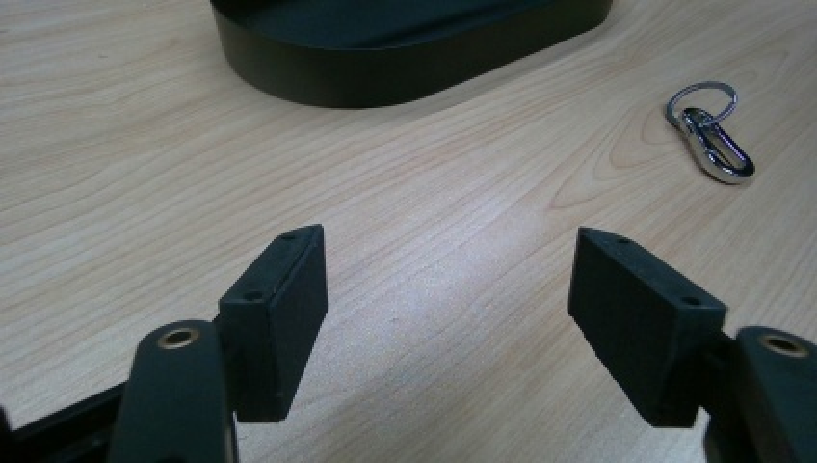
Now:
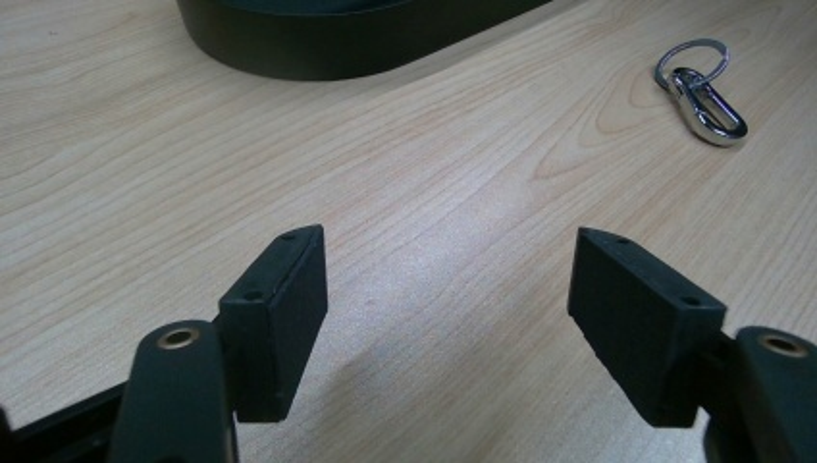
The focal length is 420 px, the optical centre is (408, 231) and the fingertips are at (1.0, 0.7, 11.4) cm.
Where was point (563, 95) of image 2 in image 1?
[578, 129]
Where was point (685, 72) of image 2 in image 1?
[695, 112]
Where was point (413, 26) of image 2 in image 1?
[437, 60]
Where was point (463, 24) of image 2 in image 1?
[483, 59]
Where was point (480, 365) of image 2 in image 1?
[499, 384]
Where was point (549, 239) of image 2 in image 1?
[564, 267]
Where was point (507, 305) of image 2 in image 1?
[524, 328]
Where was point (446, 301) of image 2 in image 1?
[466, 322]
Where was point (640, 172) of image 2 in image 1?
[652, 206]
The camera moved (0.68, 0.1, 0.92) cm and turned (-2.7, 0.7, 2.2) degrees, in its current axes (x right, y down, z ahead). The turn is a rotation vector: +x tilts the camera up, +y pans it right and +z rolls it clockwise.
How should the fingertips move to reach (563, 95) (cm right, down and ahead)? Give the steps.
Same point in image 1: (578, 129)
Lens distortion: small
Without the rotation = (578, 129) rotated by (2.7, -0.7, -2.2) degrees = (570, 102)
Shift in x = 570 - 563 = 7 px, too small to triangulate
Depth ≈ 20.1 cm
Right of the camera = (x - centre x) × depth / focal length = (563 - 408) × 20.1 / 420 = 7.4 cm
Down from the camera = (y - centre y) × depth / focal length = (95 - 231) × 20.1 / 420 = -6.5 cm
Offset = (right, down, depth) - fingertips = (7.4, -6.5, 20.1) - (1.0, 0.7, 11.4) = (6.4, -7.2, 8.7) cm
Between the fingers? no
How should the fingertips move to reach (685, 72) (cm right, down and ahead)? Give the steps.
Same point in image 1: (695, 112)
Lens distortion: small
Without the rotation = (695, 112) rotated by (2.7, -0.7, -2.2) degrees = (687, 80)
Shift in y = 80 - 72 = 8 px, too small to triangulate
Depth ≈ 19.8 cm
Right of the camera ≈ 13.2 cm
Down from the camera ≈ -7.6 cm
Offset = (right, down, depth) - fingertips = (13.2, -7.6, 19.8) - (1.0, 0.7, 11.4) = (12.2, -8.3, 8.4) cm
Between the fingers? no
